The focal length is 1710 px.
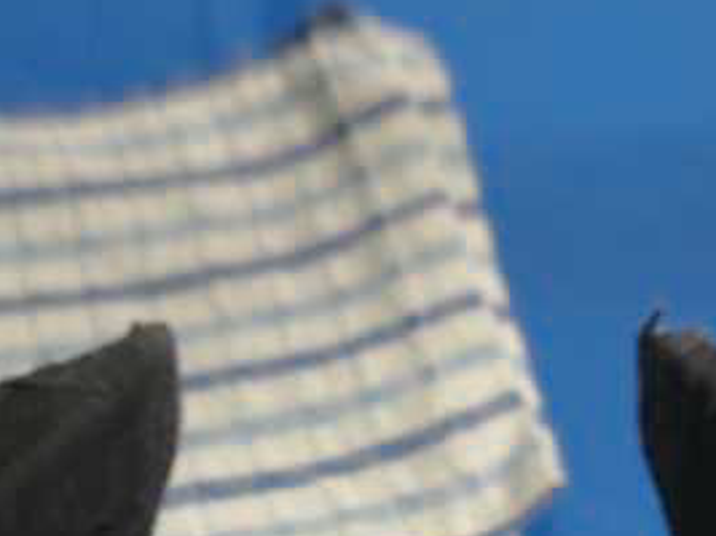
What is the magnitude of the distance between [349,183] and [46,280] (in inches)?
2.88

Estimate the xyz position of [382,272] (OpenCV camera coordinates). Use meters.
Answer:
(0.005, 0.001, 0.386)

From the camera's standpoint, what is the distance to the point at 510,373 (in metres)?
0.369

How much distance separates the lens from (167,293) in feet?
1.258

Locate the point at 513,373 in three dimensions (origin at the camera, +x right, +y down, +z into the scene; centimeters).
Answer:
(3.4, 2.3, 36.9)

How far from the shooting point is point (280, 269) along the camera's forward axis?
15.33 inches

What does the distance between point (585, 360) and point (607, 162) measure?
0.058 meters

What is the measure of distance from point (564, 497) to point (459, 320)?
0.045 metres

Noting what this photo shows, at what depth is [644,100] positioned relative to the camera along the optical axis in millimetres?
433

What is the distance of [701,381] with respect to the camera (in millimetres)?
138

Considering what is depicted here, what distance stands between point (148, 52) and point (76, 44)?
18 millimetres

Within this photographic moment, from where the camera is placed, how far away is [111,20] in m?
0.436

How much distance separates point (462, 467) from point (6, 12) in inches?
6.84

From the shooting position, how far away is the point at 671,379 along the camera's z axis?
0.487 feet

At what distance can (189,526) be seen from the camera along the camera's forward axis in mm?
348

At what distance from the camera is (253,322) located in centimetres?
38.1

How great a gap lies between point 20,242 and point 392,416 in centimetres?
9.5

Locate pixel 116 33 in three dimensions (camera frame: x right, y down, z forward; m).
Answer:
(-0.061, -0.059, 0.433)
